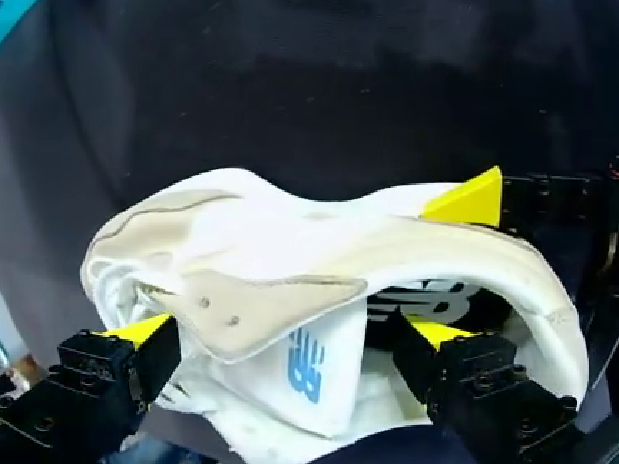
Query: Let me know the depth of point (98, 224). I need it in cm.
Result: 22.6 centimetres
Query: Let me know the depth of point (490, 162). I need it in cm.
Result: 14.6 centimetres
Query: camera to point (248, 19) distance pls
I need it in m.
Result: 0.145 metres
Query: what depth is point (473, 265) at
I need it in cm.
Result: 8.6 centimetres
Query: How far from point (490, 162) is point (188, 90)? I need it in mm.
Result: 189 millimetres
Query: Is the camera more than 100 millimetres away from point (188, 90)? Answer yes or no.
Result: yes
